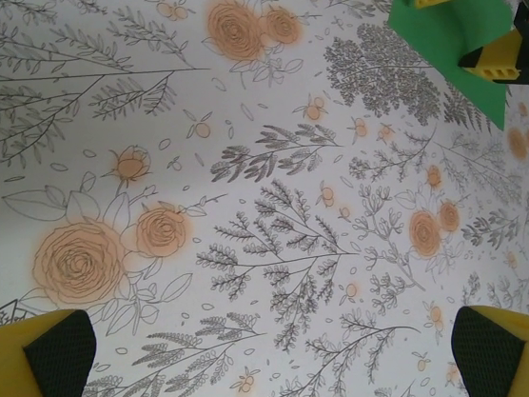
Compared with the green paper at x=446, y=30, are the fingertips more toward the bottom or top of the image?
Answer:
bottom
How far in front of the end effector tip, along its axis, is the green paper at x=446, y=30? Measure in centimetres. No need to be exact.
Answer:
36 centimetres
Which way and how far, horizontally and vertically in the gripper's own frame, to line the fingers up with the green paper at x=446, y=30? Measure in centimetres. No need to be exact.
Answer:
19 centimetres right, 5 centimetres up
